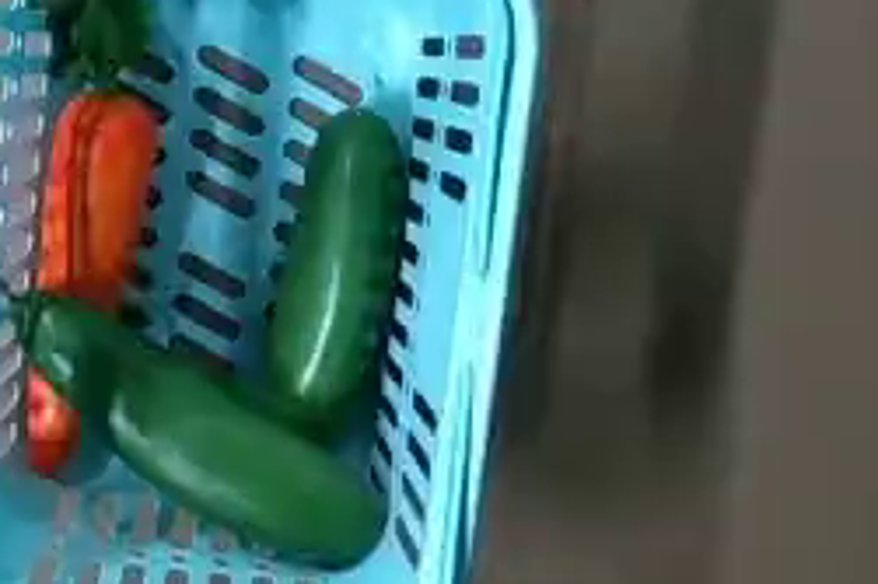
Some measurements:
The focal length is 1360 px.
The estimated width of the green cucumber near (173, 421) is 4.8 centimeters.
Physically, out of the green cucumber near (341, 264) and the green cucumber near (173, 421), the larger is the green cucumber near (173, 421).
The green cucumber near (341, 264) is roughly 4.8 centimeters across.
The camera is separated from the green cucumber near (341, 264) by 55.4 centimeters.
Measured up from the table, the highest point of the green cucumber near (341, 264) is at 4.7 centimeters.
